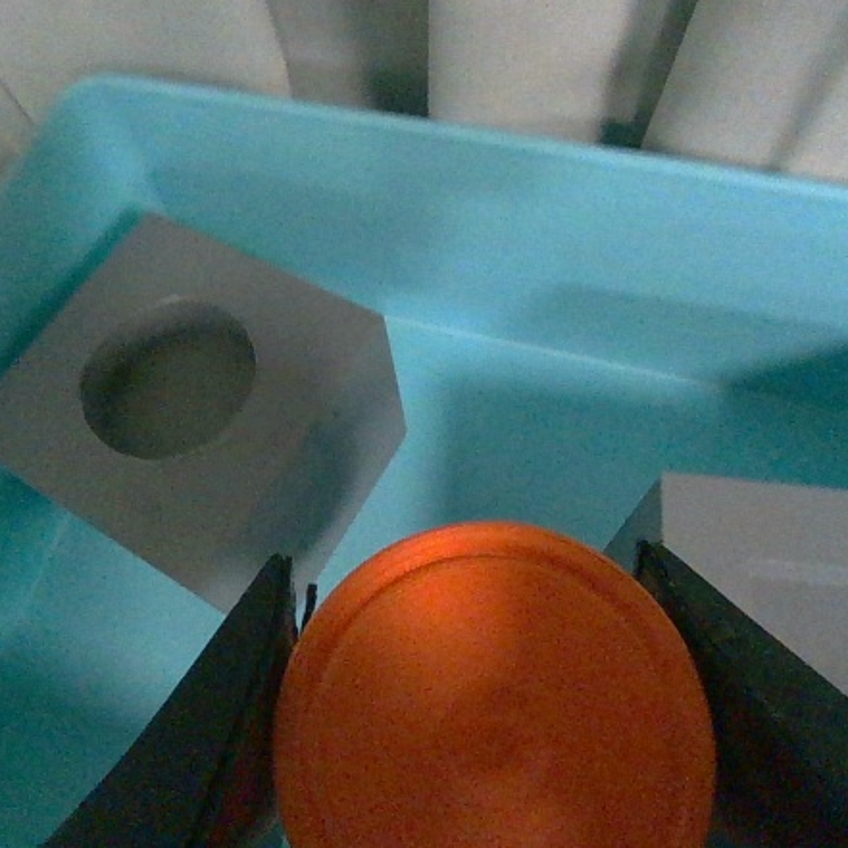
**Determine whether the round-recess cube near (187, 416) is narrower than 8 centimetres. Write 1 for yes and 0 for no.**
0

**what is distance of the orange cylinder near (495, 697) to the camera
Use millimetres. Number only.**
79

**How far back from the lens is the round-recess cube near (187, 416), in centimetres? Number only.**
21.0

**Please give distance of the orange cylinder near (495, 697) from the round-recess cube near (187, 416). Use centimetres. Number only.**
14.8

